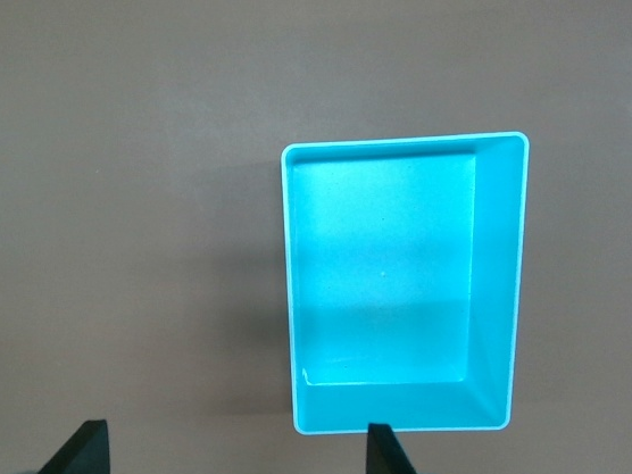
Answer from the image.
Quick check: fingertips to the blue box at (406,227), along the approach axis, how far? 39.4 centimetres
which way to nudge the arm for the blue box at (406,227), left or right Right
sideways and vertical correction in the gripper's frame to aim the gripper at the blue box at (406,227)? Right by 18.3 centimetres, then up by 7.3 centimetres
